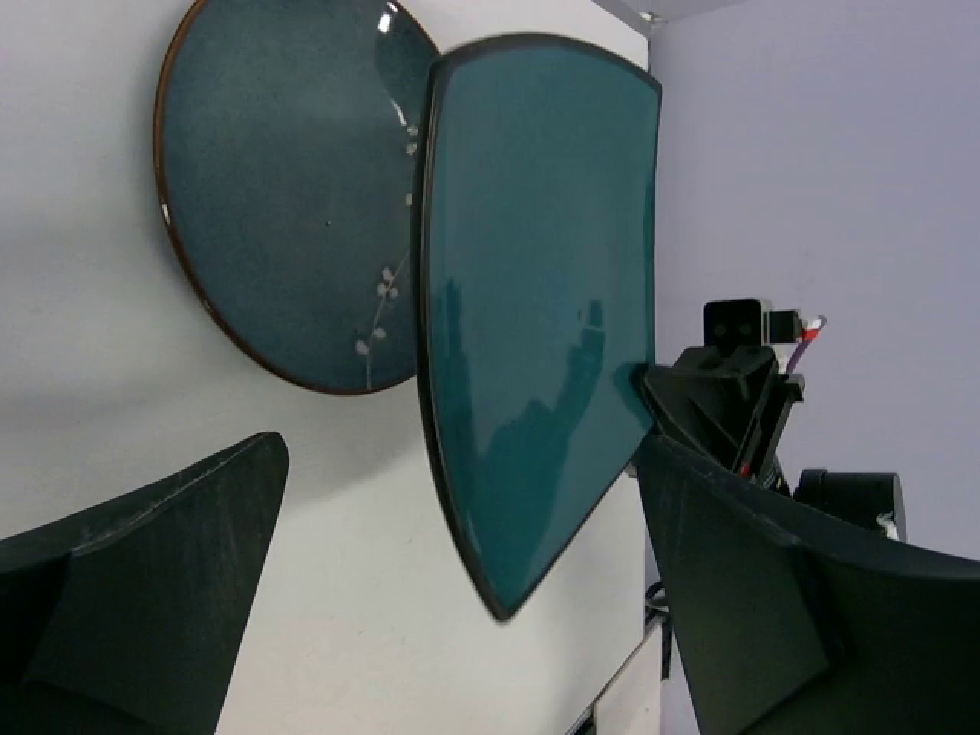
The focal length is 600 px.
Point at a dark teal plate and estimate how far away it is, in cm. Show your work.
Pixel: (532, 230)
Opposite edges: (526, 600), (539, 35)
Apparent size = √((539 - 526)² + (600 - 35)²) = 565 px
Actual size ≈ 18.5 cm
Distance from the camera = focal length · actual size / apparent size = 600 · 18.5 / 565 = 19.6 cm
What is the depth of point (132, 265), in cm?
24.5
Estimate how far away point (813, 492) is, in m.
0.36
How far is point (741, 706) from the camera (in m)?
0.09
